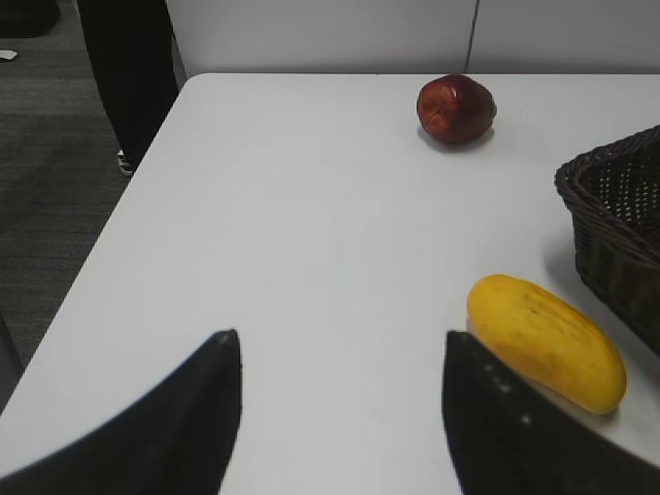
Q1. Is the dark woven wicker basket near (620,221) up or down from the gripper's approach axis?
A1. down

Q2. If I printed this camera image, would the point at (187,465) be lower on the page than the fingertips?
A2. yes

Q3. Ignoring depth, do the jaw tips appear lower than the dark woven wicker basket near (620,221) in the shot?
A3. yes

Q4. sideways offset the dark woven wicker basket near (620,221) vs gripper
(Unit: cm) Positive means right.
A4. 19.5

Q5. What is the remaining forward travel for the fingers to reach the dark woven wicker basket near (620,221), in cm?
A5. 23.4

